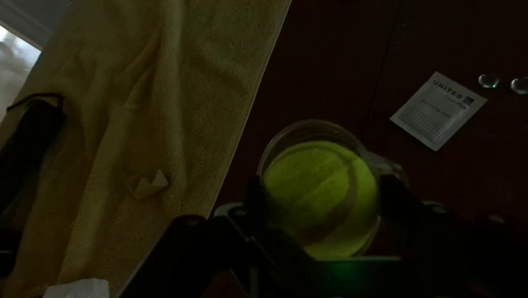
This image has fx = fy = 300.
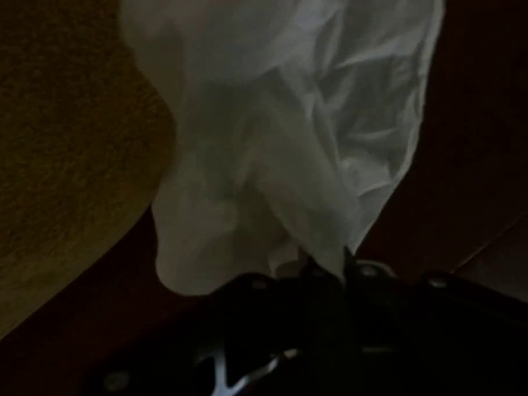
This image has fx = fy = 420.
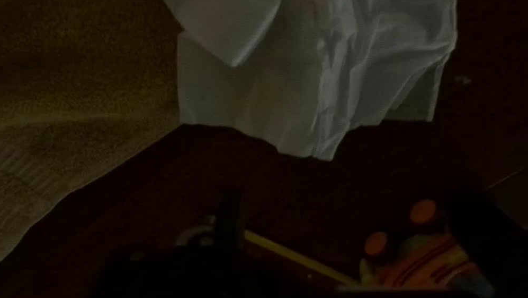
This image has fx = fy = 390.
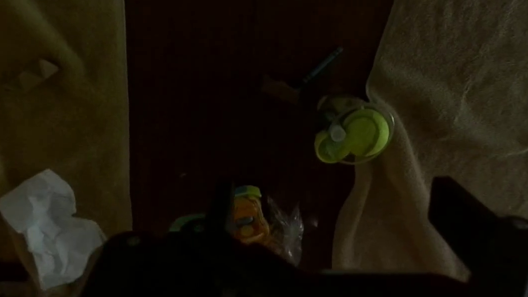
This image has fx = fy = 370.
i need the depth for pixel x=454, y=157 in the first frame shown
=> Roughly 0.33 metres.
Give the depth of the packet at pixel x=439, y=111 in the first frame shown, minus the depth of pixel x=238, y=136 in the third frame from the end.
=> 0.18 metres.
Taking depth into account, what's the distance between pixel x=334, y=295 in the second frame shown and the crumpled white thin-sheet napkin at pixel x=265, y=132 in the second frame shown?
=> Roughly 0.07 metres.
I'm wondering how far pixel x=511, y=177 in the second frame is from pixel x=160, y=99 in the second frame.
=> Roughly 0.20 metres.
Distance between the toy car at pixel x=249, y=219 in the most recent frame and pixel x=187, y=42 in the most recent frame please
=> Roughly 0.29 metres.
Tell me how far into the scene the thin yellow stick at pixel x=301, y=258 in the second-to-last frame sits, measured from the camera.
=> Roughly 0.31 metres.
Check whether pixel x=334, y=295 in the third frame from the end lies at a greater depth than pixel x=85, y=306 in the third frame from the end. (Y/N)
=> N.
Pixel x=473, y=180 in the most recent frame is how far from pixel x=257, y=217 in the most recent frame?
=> Roughly 0.45 metres.
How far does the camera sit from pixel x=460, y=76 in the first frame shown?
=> Roughly 0.35 metres.
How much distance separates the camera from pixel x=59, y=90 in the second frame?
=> Roughly 0.17 metres.
